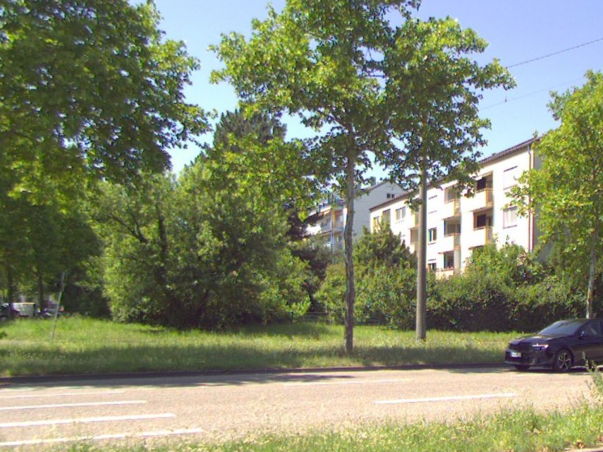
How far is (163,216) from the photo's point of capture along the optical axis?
36284 millimetres

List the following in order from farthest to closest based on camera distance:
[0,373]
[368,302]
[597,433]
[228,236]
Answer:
1. [368,302]
2. [228,236]
3. [0,373]
4. [597,433]

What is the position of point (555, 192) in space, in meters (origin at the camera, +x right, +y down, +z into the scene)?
(9.16, -1.18, 24.40)

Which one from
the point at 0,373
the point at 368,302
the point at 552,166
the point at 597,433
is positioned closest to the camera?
the point at 597,433

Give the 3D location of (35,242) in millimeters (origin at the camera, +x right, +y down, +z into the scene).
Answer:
(-17447, 1147, 48609)

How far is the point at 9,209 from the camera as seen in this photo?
48.9m

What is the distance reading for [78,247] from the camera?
58.3m

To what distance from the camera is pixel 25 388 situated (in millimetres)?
11885

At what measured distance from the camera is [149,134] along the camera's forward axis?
782 inches

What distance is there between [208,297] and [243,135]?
62.8 ft

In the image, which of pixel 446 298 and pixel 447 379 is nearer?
pixel 447 379

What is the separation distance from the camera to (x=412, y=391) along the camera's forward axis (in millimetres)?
11270

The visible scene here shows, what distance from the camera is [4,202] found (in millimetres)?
48686

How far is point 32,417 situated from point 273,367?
8879mm

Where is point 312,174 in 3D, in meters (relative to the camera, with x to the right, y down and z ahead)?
(0.39, -1.60, 23.29)

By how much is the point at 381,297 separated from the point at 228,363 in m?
24.0

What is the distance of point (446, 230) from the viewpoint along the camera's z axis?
57248 mm

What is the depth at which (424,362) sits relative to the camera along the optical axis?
62.1ft

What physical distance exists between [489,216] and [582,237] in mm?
26393

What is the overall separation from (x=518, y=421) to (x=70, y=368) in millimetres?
11576

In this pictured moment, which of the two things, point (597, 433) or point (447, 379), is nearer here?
point (597, 433)

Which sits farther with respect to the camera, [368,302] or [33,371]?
[368,302]

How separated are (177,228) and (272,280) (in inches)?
384
